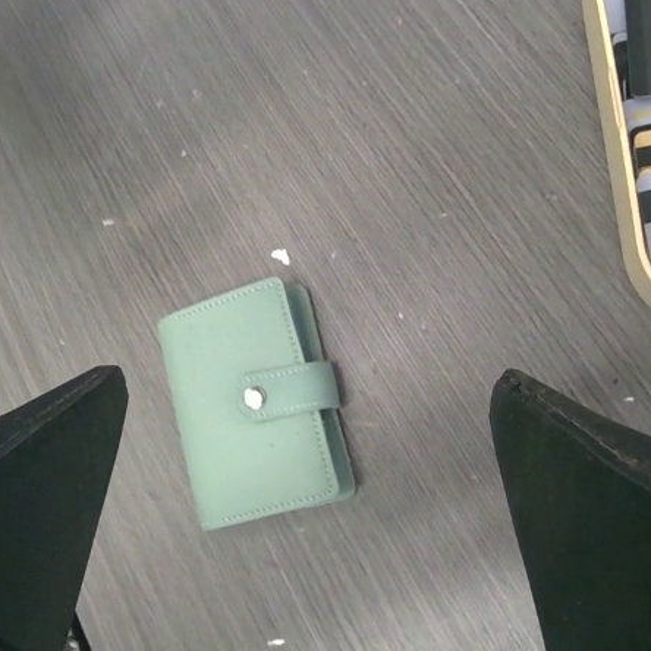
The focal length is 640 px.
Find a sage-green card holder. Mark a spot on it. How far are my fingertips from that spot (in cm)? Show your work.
Where the fingertips would meet: at (302, 384), depth ≈ 14.9 cm
Sage-green card holder: at (251, 379), depth ≈ 29.0 cm
Ahead = object depth − fingertip depth = 29.0 − 14.9 = 14.1 cm
Right of the fingertips ≈ -2.6 cm
Down from the fingertips ≈ 1.5 cm
Straight-line distance = √(ahead² + right² + down²) = √(14.1² + (-2.6)² + 1.5²) = 14.4 cm
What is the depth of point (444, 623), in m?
0.275
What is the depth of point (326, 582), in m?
0.293
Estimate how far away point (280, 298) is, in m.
0.296
